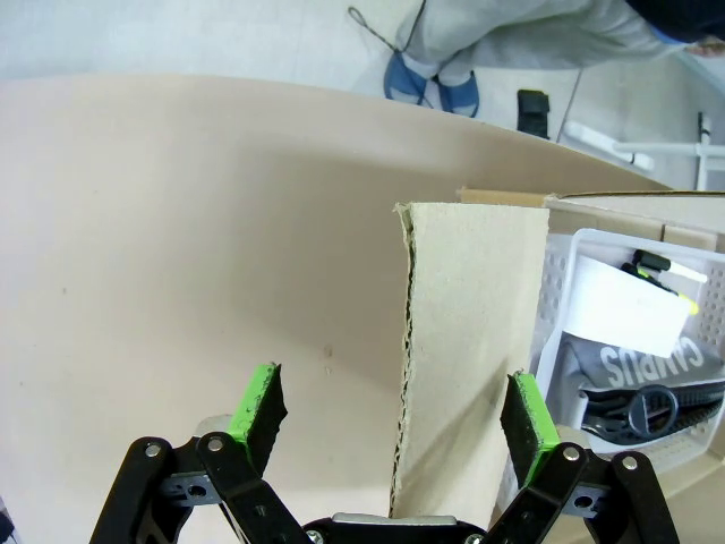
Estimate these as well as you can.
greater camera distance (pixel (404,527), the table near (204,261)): the table near (204,261)
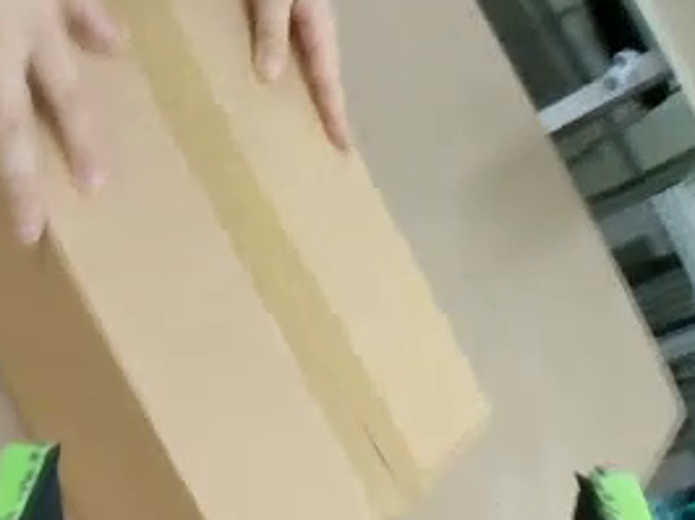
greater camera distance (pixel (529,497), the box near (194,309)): pixel (529,497)
